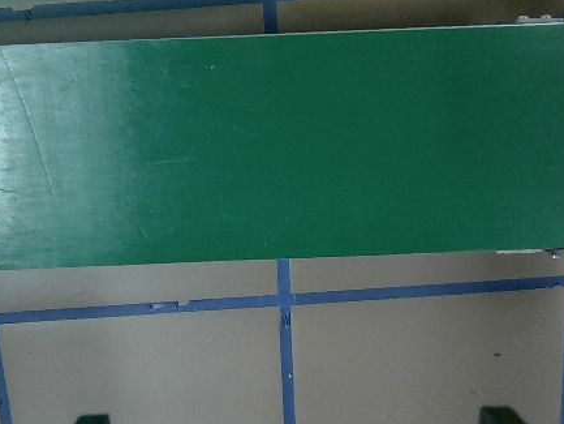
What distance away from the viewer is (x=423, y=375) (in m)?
0.53

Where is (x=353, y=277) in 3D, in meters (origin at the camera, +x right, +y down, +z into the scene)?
(0.058, 0.053, 0.501)

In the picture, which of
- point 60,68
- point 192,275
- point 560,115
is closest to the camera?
point 60,68

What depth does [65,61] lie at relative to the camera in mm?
381

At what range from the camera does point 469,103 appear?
0.40 meters

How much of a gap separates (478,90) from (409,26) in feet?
0.29

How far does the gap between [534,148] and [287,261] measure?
20.0cm

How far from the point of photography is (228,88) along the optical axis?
39.0 cm

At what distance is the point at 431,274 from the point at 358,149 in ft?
0.51

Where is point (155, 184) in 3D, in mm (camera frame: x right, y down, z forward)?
(-85, -18, 401)

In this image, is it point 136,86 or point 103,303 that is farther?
point 103,303

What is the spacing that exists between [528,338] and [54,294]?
1.303 ft

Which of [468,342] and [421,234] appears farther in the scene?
[468,342]

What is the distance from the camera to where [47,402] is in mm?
513

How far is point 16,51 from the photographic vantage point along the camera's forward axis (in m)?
0.38

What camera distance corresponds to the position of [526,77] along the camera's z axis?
1.310 ft

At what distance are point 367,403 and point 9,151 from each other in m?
0.35

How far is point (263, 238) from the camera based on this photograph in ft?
1.35

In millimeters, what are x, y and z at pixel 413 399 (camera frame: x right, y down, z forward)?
(113, 162, 531)

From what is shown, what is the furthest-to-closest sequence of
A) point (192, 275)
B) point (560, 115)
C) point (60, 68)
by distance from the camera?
point (192, 275) → point (560, 115) → point (60, 68)

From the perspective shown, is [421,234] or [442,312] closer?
[421,234]

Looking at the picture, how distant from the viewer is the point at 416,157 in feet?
1.33

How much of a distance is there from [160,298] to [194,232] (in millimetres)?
111
